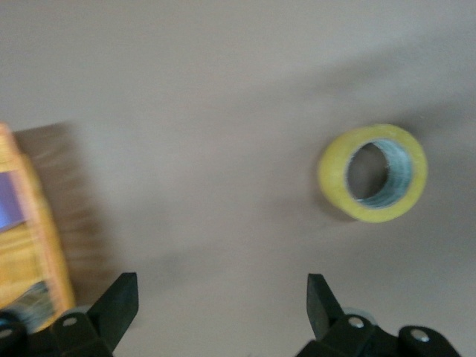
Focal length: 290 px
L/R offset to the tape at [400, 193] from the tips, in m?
0.202 m to the right
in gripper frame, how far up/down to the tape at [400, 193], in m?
0.033 m up
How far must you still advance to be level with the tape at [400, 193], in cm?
18.3 cm
